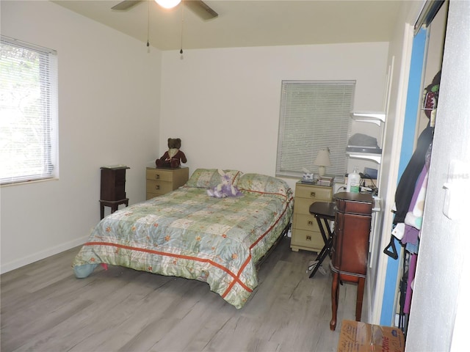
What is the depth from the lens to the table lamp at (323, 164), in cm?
416.6
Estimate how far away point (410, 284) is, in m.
1.73
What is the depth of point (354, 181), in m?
3.11
